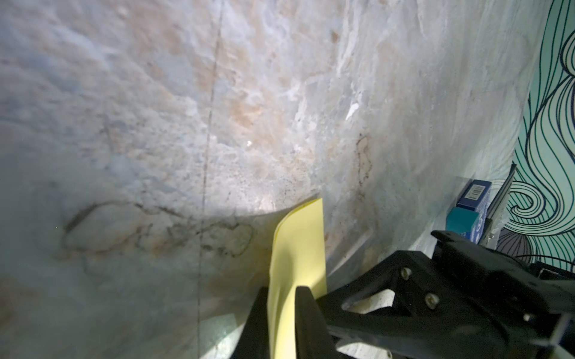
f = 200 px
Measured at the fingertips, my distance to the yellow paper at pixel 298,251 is 0.021 m.
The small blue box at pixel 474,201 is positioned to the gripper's right.
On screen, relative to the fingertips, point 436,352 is lower.
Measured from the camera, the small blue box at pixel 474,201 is 0.255 m away.
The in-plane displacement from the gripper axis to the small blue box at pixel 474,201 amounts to 0.241 m right and 0.046 m down.
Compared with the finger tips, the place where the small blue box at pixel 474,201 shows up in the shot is higher.
